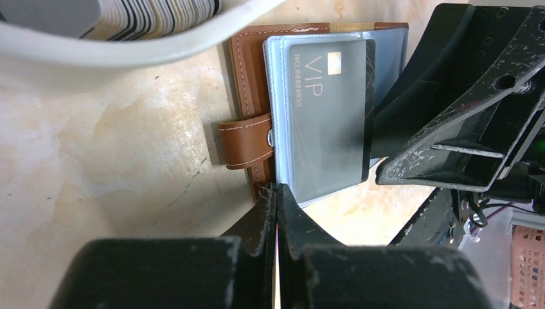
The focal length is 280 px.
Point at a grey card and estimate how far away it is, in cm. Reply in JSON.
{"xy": [331, 65], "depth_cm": 14.6}
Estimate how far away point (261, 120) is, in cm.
13.1
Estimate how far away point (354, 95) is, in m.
0.159
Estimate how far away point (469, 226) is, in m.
0.414
